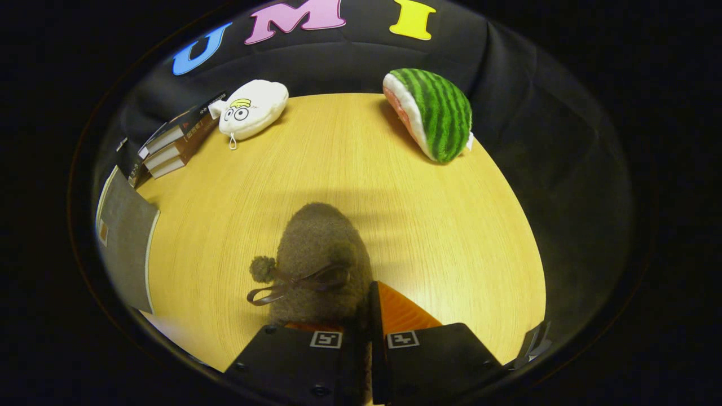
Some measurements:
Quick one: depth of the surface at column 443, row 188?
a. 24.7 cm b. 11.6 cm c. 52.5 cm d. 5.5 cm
a
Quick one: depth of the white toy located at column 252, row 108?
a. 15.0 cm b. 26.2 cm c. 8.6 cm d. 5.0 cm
b
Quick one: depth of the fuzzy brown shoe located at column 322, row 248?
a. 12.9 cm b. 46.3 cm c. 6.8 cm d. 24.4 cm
a
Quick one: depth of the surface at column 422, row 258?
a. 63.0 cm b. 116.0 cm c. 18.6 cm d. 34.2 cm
c
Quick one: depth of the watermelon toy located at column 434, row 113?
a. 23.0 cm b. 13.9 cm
a
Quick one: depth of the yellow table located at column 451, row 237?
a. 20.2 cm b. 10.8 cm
a
